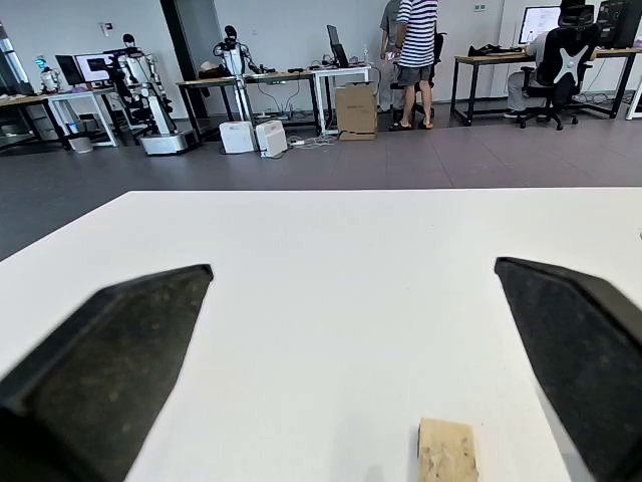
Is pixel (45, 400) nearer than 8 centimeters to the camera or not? yes
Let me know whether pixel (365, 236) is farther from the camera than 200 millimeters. yes
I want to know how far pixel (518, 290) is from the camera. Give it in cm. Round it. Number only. 8
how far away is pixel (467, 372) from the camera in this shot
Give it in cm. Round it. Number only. 20
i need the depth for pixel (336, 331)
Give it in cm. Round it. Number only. 24
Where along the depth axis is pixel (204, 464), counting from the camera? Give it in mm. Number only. 175
